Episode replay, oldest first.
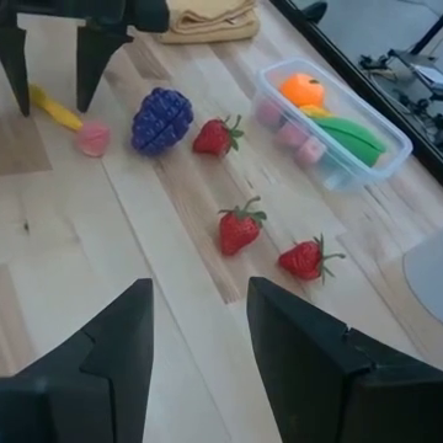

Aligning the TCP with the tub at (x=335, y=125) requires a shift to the right.
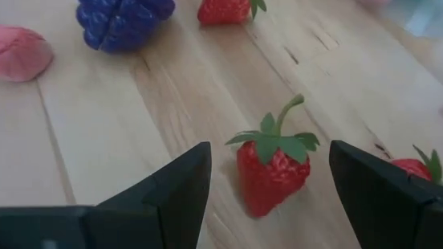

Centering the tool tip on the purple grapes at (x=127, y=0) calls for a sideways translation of 70 mm to the left.
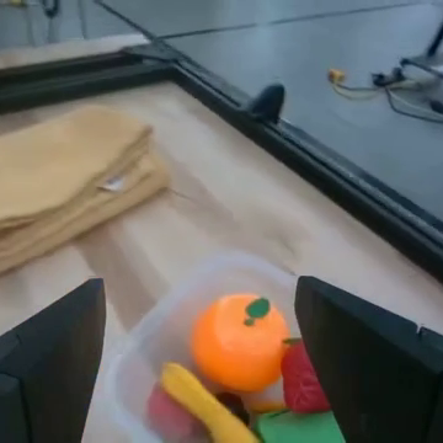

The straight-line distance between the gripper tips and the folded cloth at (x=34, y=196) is 215 mm.
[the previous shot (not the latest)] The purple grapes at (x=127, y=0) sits 129 mm from the camera.
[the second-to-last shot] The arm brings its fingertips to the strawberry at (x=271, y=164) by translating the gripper 1 mm to the left, 3 mm down and 6 mm back.
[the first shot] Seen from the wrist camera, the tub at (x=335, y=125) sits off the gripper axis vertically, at 5 mm up.
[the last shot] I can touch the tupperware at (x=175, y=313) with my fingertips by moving 4 mm to the left, 59 mm down and 81 mm forward.
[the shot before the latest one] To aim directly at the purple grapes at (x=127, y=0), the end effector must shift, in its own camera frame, up.
